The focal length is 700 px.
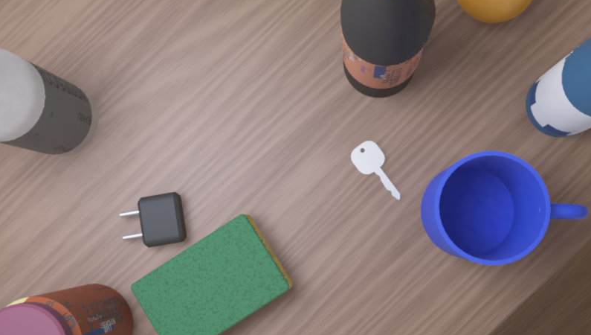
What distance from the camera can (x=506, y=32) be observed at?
0.574m

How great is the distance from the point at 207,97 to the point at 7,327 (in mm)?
240

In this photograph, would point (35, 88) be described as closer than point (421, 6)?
No

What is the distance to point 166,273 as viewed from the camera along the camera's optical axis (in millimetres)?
548

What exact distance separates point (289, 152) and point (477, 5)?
0.615 ft

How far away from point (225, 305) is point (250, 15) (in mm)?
241

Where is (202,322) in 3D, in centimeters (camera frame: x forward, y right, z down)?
(54.2, -7.2, 12.0)

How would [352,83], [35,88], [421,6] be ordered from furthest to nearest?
[352,83]
[35,88]
[421,6]

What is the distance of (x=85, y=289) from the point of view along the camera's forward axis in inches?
21.05

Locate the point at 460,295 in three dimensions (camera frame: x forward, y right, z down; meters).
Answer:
(0.559, 0.132, 0.103)

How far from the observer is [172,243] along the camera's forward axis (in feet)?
1.862

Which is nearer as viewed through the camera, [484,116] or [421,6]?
[421,6]

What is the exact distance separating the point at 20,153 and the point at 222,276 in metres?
0.210

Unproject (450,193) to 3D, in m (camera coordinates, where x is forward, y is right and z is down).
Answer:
(0.562, 0.125, 0.021)

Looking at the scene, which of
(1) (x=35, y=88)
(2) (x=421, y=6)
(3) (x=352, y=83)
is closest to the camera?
(2) (x=421, y=6)

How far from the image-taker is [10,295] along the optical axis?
1.932 feet

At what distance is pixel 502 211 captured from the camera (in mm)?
558

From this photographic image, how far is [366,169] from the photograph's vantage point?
0.571 metres

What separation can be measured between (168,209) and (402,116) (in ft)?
0.674

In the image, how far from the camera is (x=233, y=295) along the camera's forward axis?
0.542 metres

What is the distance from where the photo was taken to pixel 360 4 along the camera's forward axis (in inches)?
16.21

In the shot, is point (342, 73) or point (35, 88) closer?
point (35, 88)

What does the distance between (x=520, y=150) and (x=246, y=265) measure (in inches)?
9.41
